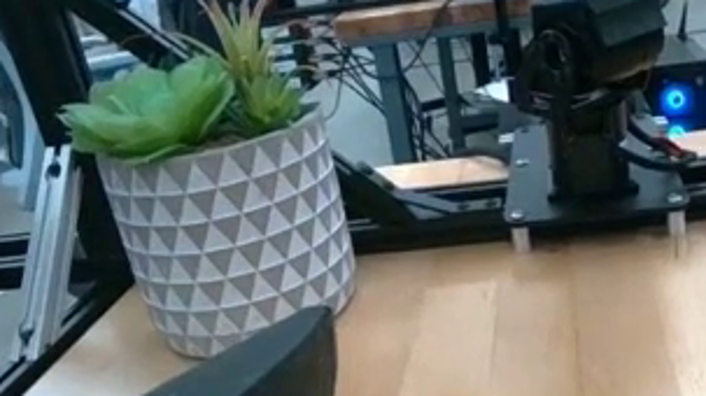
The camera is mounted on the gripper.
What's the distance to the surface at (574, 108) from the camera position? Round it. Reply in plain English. About 49 centimetres.
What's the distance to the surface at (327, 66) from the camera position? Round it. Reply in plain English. About 190 centimetres.
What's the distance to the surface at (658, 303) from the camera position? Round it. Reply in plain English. About 41 centimetres.
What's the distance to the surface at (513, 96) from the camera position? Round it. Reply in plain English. About 52 centimetres.
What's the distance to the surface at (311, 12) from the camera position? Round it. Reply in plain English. About 187 centimetres.
